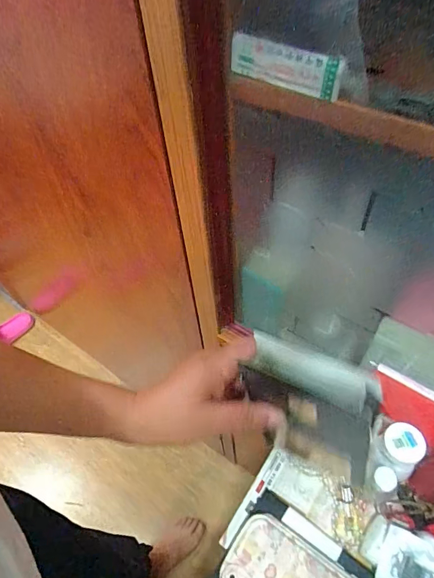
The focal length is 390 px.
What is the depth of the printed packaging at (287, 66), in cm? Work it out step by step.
Opposite edges: (231, 52), (341, 80)
True size ≈ 7.7 cm
Apparent size = √((341 − 231)² + (80 − 52)²) = 114 px
Depth = focal length × true size / apparent size = 390 × 7.7 / 114 = 26.3 cm
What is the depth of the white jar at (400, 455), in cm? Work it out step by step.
Opposite edges: (384, 429), (418, 464)
True size ≈ 5.2 cm
Apparent size = √((418 − 384)² + (464 − 429)²) = 49 px
Depth = focal length × true size / apparent size = 390 × 5.2 / 49 = 41.4 cm
